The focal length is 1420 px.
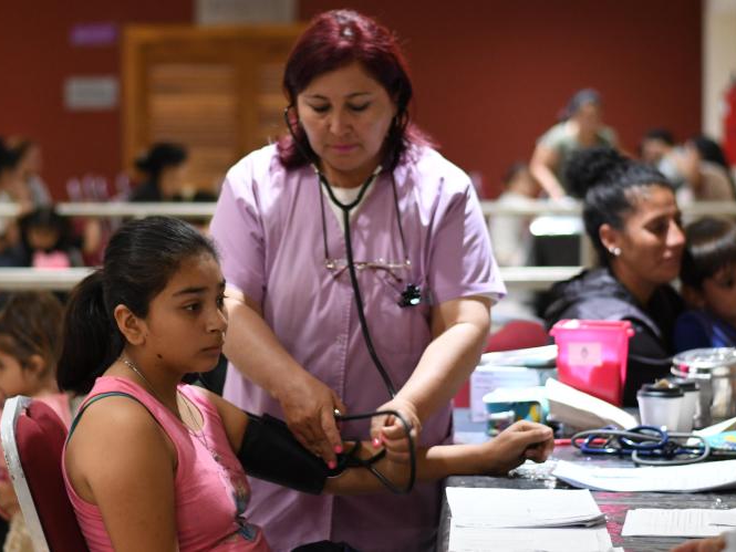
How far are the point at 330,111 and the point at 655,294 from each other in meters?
1.02

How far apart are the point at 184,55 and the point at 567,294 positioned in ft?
31.7

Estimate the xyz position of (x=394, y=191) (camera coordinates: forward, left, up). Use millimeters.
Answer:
(2298, -43, 136)

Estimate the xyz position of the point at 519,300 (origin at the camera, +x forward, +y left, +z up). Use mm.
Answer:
(6584, -701, -113)

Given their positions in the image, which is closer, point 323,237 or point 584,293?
point 323,237

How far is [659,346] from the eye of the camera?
2754 millimetres

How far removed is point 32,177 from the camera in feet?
30.7

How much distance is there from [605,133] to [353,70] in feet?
22.4

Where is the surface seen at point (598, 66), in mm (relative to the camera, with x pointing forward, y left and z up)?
(11920, -1923, 1749)

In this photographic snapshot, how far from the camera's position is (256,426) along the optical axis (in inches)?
83.4

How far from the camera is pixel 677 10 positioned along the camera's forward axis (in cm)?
1181

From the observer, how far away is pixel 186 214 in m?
5.40

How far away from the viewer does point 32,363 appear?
9.65 feet

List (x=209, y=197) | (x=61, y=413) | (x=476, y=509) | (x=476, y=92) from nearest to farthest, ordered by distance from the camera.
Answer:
(x=476, y=509) → (x=61, y=413) → (x=209, y=197) → (x=476, y=92)

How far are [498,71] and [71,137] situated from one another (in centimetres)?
379

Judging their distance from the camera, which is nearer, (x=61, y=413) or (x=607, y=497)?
(x=607, y=497)

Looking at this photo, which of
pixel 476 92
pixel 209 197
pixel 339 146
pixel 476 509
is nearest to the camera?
pixel 476 509

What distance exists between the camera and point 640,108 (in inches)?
468

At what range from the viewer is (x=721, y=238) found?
300cm

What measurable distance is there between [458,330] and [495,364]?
403 mm

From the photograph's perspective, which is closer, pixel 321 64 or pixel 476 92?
pixel 321 64

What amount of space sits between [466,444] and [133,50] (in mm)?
10339

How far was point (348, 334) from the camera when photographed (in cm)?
228
